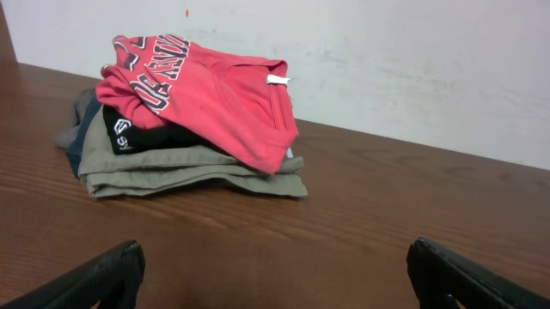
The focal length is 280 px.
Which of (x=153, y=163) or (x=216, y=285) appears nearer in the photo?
(x=216, y=285)

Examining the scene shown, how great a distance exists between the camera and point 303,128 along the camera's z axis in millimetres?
584

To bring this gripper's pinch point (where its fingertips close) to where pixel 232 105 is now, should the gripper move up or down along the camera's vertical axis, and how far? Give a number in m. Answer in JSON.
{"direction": "up", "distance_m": 0.091}

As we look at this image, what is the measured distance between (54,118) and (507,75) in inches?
32.17

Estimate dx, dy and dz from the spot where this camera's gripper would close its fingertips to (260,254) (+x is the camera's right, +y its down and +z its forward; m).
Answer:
(-0.016, 0.072, 0.200)

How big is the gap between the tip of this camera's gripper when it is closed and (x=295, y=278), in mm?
206

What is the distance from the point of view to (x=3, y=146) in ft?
1.163

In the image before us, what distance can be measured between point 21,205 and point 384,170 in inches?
20.05

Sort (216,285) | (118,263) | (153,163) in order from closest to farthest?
(118,263) < (216,285) < (153,163)

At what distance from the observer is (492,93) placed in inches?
22.30

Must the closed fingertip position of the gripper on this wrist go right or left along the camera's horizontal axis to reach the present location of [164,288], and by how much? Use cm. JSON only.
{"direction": "left", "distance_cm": 9.8}

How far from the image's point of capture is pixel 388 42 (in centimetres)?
52.4

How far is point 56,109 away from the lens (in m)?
0.455

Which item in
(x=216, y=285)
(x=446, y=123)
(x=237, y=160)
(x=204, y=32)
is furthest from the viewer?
(x=446, y=123)

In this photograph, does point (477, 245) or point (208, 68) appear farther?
point (477, 245)

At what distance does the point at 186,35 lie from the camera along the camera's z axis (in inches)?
21.14

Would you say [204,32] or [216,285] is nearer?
[216,285]

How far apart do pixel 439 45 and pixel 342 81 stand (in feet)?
0.619

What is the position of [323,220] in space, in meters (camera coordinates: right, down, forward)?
(0.060, 0.084, 0.360)

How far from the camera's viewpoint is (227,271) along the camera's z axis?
270 millimetres

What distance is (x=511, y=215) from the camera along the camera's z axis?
463mm

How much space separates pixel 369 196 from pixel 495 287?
1.235 ft

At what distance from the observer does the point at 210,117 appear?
313mm

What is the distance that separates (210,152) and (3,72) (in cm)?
51.4

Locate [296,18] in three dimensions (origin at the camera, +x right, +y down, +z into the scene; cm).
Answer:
(3.6, -25.0, 50.9)

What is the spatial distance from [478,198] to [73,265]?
58.8cm

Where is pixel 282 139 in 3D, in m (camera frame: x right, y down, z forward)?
(0.006, -0.018, 0.325)
